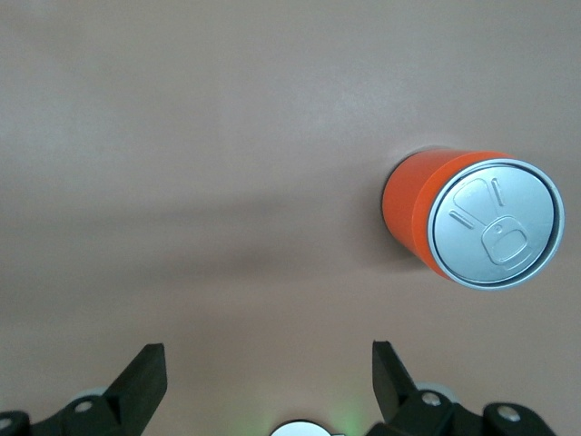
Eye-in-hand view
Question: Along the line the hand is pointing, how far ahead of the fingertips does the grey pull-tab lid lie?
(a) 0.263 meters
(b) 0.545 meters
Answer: a

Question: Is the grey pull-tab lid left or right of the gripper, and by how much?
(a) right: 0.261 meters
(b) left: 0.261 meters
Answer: a

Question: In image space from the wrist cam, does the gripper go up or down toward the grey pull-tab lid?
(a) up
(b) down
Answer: a

